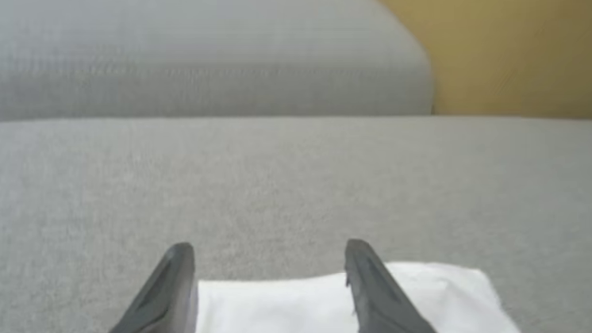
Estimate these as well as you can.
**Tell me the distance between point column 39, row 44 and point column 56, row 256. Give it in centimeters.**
Looks like 26.9 cm.

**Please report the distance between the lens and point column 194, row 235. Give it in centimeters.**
17.1 cm from the camera.

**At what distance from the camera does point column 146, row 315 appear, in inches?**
Point column 146, row 315 sits about 2.9 in away.

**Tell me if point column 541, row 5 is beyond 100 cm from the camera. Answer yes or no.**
no

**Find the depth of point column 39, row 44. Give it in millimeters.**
Around 334 mm.

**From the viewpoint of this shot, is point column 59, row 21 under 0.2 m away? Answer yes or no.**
no

